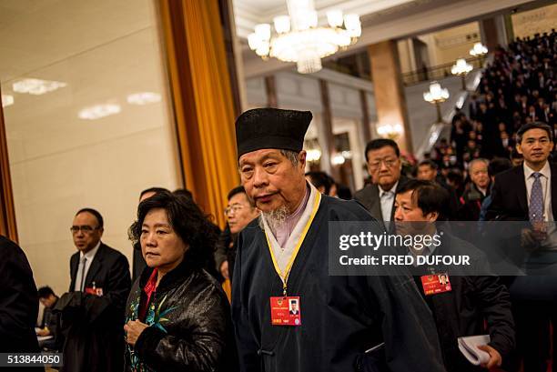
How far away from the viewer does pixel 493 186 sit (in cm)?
321

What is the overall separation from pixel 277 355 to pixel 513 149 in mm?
3161

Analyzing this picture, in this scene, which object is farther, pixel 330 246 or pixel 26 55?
pixel 26 55

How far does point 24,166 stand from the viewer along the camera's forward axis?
4.28 m

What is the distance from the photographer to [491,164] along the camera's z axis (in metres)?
3.86

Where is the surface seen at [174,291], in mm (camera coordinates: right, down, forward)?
(-383, 388, 1908)

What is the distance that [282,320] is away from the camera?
1465 millimetres

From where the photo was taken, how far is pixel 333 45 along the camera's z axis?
619 cm

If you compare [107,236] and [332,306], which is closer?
[332,306]

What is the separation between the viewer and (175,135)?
4.59 metres

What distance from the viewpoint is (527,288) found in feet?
8.42

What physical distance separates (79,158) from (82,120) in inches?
13.8

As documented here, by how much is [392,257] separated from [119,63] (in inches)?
153

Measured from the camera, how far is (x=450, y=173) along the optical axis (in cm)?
499

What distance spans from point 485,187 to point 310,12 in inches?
113

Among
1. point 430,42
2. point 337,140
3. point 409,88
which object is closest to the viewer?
point 430,42

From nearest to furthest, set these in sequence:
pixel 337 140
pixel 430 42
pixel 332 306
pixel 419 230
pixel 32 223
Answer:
pixel 332 306, pixel 419 230, pixel 32 223, pixel 430 42, pixel 337 140

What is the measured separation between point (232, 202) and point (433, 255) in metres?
1.49

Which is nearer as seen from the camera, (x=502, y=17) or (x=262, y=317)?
(x=262, y=317)

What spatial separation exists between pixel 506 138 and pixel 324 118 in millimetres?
10952

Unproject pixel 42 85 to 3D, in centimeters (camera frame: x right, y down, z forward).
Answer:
(-209, -89, 459)

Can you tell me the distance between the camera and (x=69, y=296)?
8.85ft

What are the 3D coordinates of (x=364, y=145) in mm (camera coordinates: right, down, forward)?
(2859, -1362, 17250)
